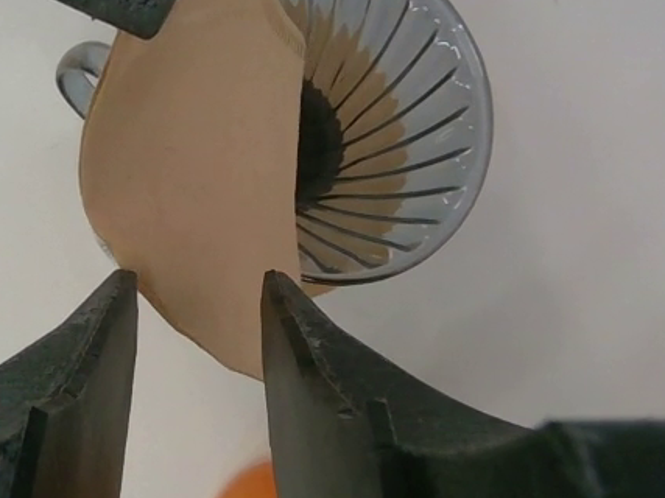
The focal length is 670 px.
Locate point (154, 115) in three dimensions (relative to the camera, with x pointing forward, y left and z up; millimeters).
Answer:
(127, 35, 26)

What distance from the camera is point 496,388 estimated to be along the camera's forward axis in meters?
0.41

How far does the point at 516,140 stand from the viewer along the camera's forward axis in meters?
0.44

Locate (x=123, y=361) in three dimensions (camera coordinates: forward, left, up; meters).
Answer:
(0.115, 0.037, -0.020)

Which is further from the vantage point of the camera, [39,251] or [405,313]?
[405,313]

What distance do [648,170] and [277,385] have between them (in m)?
0.43

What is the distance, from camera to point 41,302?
307mm

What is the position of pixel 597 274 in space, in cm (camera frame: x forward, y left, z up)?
(45.3, -16.0, -1.5)

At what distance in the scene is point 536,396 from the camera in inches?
16.74

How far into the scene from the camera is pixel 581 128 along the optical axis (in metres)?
0.46

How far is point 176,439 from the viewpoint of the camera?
33.1 centimetres

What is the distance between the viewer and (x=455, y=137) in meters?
0.23

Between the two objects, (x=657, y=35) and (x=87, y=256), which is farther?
(x=657, y=35)

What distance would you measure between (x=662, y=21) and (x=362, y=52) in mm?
348

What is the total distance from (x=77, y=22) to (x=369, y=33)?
0.578 ft

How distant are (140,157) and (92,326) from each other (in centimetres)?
4.1

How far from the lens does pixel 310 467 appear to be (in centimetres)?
8.5

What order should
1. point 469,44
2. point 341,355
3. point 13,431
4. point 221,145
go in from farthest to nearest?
point 469,44, point 221,145, point 341,355, point 13,431

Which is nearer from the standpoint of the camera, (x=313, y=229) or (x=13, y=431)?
(x=13, y=431)

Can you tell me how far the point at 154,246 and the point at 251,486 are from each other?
0.24 m

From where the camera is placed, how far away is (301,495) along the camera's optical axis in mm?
93

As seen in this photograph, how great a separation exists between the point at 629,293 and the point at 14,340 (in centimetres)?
37.0

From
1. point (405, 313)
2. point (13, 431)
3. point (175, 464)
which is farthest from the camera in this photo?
point (405, 313)
